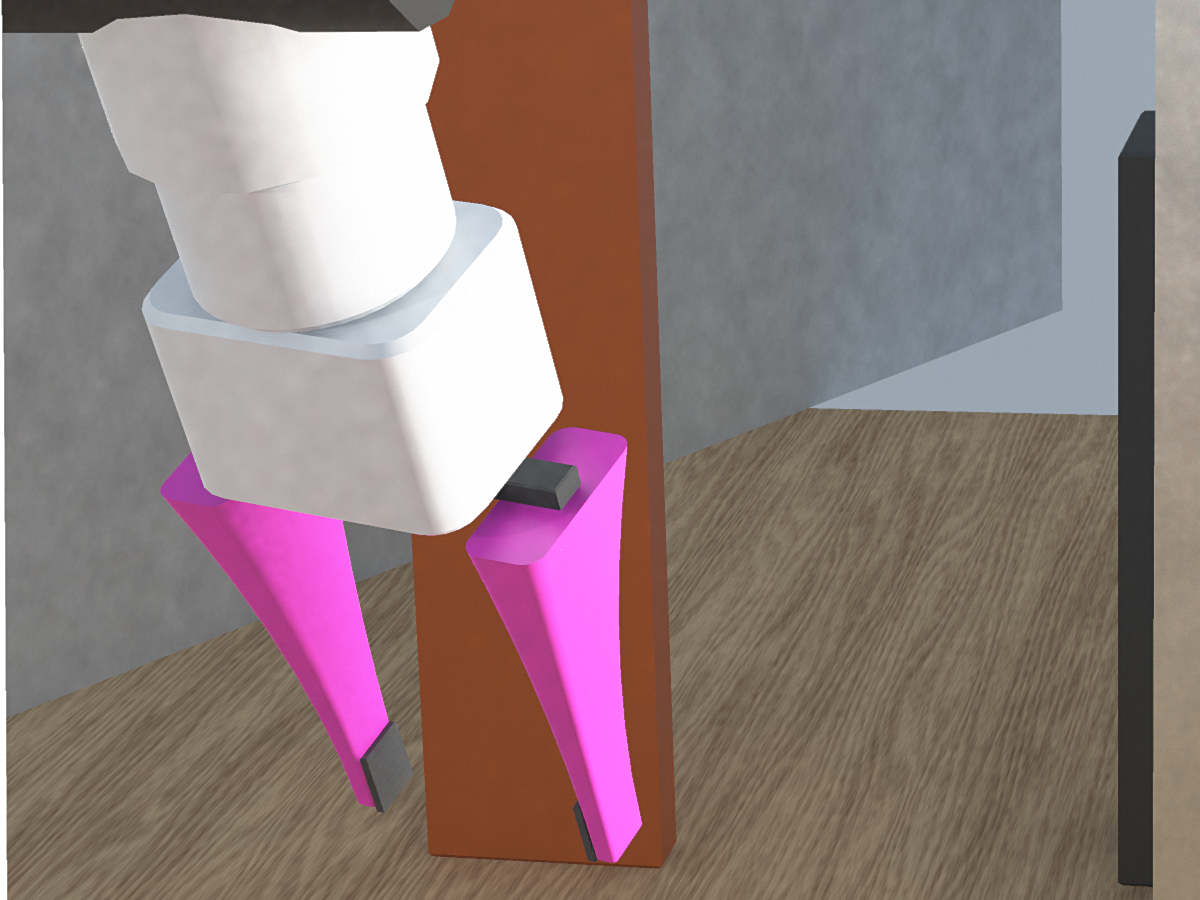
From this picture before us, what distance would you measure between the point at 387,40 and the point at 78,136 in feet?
10.05

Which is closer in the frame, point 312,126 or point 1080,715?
point 312,126

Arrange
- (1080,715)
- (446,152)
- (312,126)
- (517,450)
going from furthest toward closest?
(1080,715) > (446,152) > (517,450) > (312,126)

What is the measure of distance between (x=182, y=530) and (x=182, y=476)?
10.295 feet

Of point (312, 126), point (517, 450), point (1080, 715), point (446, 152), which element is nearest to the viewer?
point (312, 126)

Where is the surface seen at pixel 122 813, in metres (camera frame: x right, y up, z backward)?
(-0.467, -0.355, -3.458)

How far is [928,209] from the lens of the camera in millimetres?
5054

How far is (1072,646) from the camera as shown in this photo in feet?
12.60

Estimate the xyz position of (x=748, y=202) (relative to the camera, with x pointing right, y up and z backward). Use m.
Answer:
(0.197, 0.329, -4.699)

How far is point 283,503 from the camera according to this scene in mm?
773

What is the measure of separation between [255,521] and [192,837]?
262.6cm

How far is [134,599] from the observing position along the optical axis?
152.61 inches

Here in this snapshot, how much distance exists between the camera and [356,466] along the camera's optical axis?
0.75 meters

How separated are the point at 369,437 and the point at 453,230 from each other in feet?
0.16

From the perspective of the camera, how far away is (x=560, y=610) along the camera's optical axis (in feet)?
2.54

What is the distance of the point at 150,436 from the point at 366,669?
3.04 meters

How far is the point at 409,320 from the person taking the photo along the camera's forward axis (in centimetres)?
73.3

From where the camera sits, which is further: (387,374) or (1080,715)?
(1080,715)

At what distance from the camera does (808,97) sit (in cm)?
477.8

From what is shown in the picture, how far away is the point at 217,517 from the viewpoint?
79.8 cm

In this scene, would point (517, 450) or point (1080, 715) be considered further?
point (1080, 715)

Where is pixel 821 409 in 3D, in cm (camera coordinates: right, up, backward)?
(30.5, 5.6, -486.7)

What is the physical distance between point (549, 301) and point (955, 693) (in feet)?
2.63
